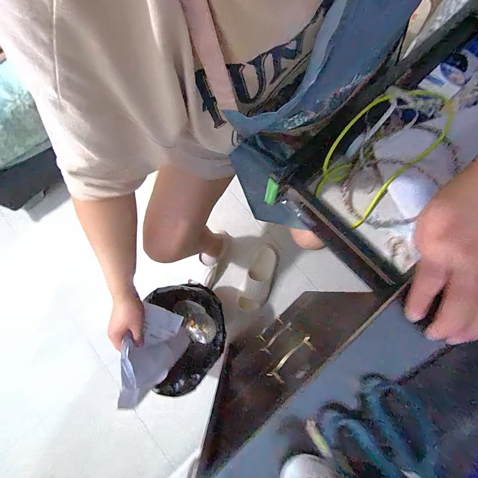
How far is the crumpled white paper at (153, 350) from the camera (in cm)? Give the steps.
Opposite edges: (172, 312), (118, 409)
Real size ≈ 23.5 cm
Apparent size = √((172 - 118)² + (409 - 312)²) = 111 px
Focal length ≈ 250 px
Depth = focal length · real size / apparent size = 250 · 23.5 / 111 = 52.9 cm
